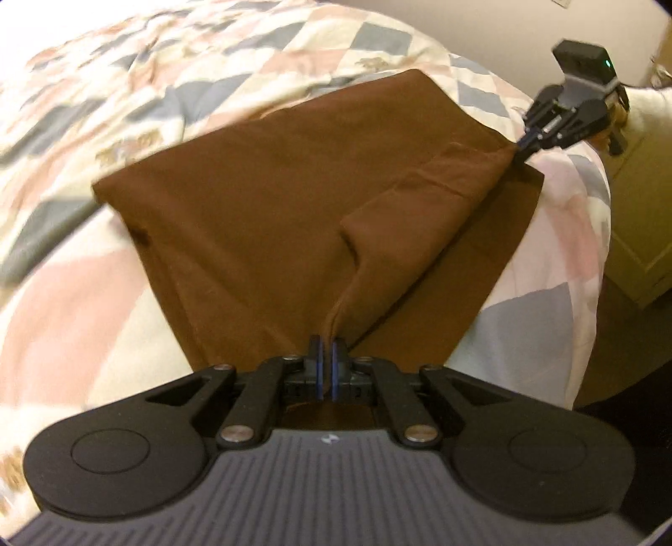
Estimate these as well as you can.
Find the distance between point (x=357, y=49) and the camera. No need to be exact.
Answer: Around 52 centimetres.
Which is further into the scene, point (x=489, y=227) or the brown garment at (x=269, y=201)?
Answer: Point (x=489, y=227).
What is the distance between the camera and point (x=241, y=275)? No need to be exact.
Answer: Around 18 centimetres.
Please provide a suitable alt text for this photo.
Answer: Two grippers hold a folded brown cloth on a bed with patterned bedding.
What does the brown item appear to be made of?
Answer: Soft woven or knitted fabric.
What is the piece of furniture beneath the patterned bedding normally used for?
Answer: It is normally used for sleeping or resting.
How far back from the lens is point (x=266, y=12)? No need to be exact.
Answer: Around 67 centimetres.
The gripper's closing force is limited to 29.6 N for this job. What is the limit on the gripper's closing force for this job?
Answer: 29.6 N.
